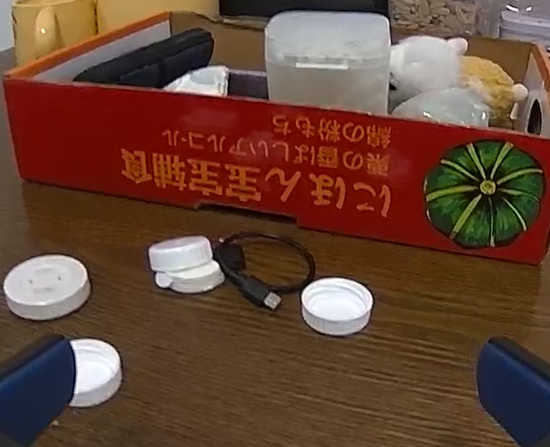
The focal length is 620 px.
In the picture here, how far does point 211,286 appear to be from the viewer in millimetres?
281

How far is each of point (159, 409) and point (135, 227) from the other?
136mm

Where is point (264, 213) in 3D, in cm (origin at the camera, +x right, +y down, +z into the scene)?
(-0.6, -0.6, 33.3)

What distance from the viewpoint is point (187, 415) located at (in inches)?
8.48

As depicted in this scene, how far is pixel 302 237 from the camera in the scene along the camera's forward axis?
0.32 m

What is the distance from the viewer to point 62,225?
1.090ft

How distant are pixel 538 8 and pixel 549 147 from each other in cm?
47.1

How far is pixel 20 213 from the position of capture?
345 mm

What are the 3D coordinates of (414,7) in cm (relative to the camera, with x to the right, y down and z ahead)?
(15.1, -23.2, 62.5)

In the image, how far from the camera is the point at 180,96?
310mm

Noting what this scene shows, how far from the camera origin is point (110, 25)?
626mm

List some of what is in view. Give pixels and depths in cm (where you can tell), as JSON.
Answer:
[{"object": "clear plastic tub", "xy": [328, 61]}, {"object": "plush toy", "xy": [444, 70], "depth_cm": 36.1}, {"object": "black case", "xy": [149, 61], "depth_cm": 40.2}, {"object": "black cable", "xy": [254, 288]}]

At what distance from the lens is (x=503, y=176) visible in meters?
0.28

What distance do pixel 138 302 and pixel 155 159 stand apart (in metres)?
0.09

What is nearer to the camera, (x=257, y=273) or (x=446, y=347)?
(x=446, y=347)

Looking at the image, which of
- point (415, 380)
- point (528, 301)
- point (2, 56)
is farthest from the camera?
point (2, 56)

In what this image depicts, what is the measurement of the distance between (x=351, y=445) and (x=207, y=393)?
0.189ft

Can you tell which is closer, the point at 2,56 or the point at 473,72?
the point at 473,72
